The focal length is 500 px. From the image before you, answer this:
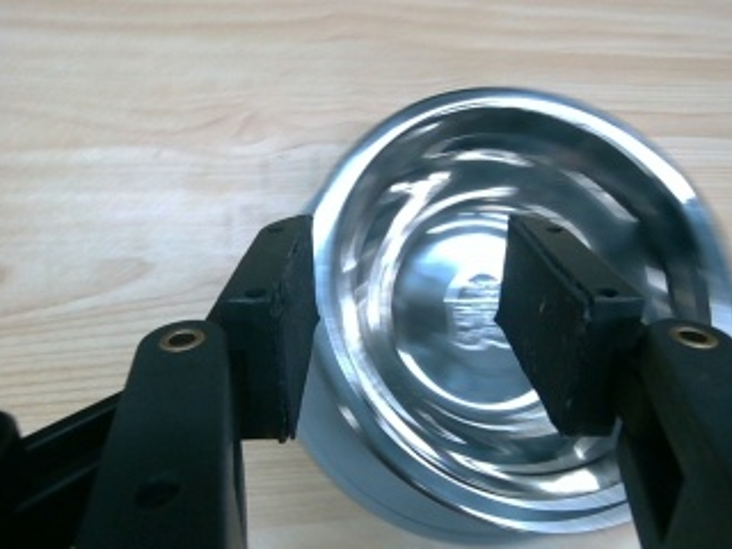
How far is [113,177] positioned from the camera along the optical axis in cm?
19.4

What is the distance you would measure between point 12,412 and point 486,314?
16.6cm

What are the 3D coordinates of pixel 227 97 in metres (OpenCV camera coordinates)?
(-0.057, -0.074, 0.209)

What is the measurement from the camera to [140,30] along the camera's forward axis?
213mm

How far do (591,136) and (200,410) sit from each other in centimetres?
15.2

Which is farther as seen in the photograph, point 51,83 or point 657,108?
point 657,108

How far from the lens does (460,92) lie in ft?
0.532

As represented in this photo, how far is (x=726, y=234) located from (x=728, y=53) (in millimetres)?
104

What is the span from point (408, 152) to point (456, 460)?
0.317 ft

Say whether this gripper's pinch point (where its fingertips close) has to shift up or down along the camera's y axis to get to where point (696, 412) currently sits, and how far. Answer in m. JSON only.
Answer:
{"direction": "down", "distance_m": 0.022}

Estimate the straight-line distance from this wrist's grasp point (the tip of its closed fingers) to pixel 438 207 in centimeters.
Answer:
8.2

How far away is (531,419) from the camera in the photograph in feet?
0.557

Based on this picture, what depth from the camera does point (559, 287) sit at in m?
0.088

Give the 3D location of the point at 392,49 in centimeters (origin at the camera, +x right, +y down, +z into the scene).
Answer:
(1.2, -10.2, 22.5)

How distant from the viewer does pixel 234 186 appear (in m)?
0.198

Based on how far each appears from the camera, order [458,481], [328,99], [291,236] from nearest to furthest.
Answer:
[291,236] → [458,481] → [328,99]

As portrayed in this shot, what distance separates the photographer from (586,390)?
8.4 cm

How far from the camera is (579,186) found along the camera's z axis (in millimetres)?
177

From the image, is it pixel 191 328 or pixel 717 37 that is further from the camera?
pixel 717 37

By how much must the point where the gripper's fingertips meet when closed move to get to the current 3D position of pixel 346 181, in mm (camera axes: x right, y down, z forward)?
(-14, -23, 41)

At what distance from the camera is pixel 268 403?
0.280ft

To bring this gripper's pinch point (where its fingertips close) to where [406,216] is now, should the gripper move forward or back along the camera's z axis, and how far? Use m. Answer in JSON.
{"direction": "forward", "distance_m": 0.073}

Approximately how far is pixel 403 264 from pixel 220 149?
0.088 m

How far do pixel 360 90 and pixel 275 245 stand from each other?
0.141 metres

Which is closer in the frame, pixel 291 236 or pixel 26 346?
pixel 291 236

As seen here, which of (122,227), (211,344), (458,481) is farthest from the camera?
(122,227)

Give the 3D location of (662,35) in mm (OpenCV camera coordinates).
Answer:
(151, -122, 246)
